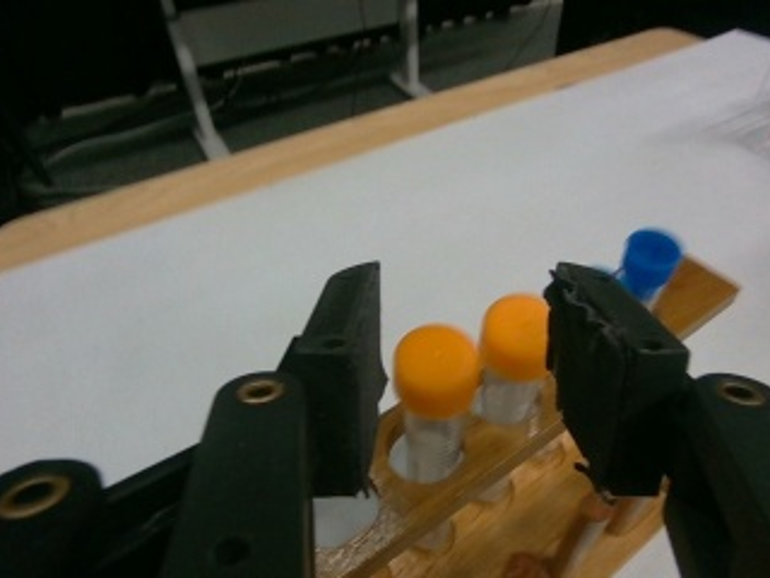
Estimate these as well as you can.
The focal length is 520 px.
Query: gripper aperture needed for the orange cap @ x=434, y=355?
Result: I'd say 2.0 cm.
Query: From where this photo was taken, how far away is the orange cap @ x=434, y=355?
Result: 12.3 cm.
